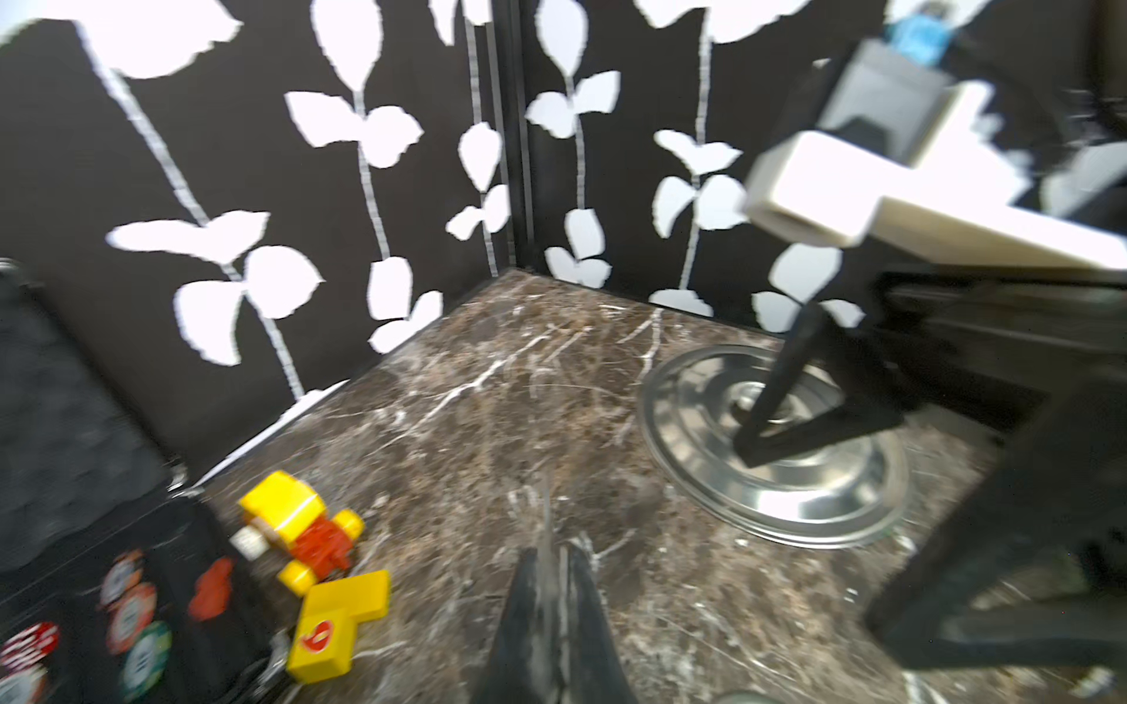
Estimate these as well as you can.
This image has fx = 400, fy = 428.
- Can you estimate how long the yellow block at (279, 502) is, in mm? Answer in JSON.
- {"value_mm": 53}
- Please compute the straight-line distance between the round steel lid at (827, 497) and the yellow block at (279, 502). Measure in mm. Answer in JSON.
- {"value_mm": 464}
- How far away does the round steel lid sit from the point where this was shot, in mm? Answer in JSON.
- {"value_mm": 356}
